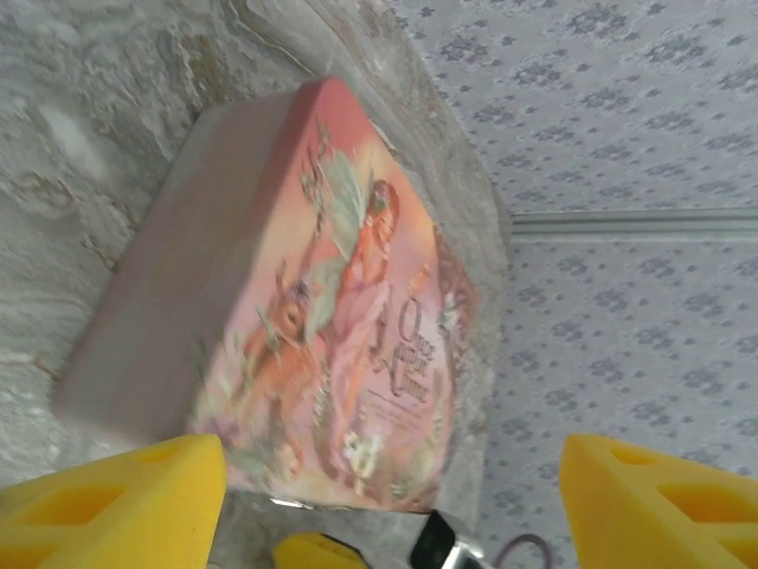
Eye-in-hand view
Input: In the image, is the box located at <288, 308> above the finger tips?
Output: Yes.
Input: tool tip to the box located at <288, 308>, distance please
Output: 0.107 m.
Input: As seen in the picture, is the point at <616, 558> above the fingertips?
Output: No.
